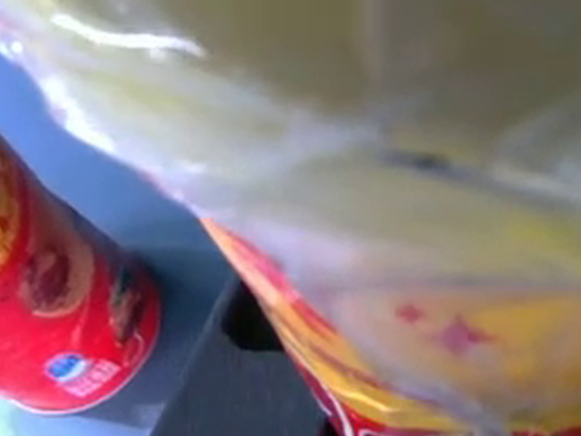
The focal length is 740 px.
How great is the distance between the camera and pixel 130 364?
0.29 m

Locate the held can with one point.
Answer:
[441,87]

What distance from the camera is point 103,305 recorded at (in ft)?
0.85

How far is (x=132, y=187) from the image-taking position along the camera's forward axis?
1.099 feet

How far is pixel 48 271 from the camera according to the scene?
225mm

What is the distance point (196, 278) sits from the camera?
1.024ft

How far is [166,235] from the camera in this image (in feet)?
1.06
